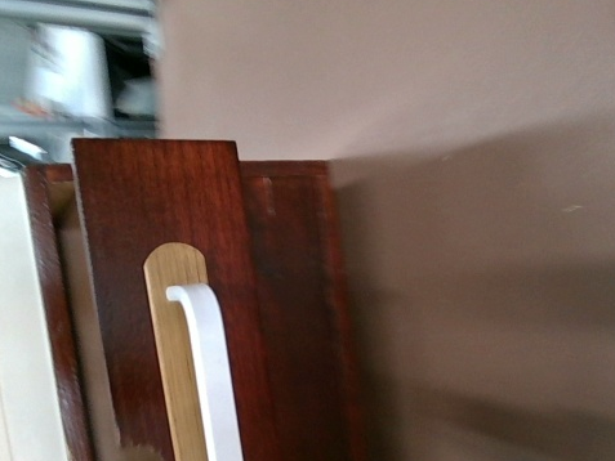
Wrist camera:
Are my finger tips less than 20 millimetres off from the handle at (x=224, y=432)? Nope.
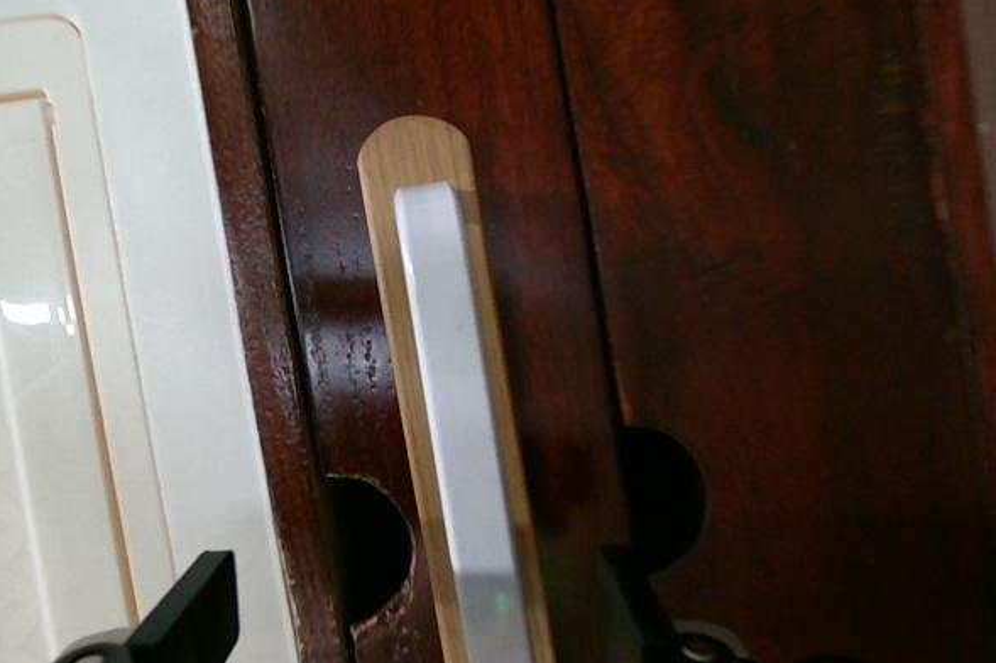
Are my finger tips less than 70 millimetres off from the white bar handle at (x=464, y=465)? Yep.
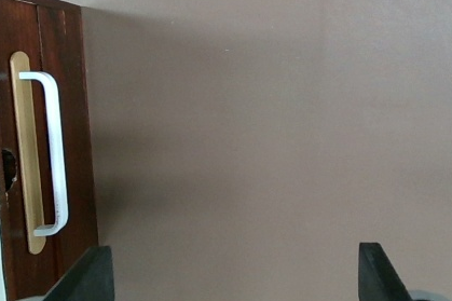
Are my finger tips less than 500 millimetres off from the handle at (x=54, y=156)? Yep.
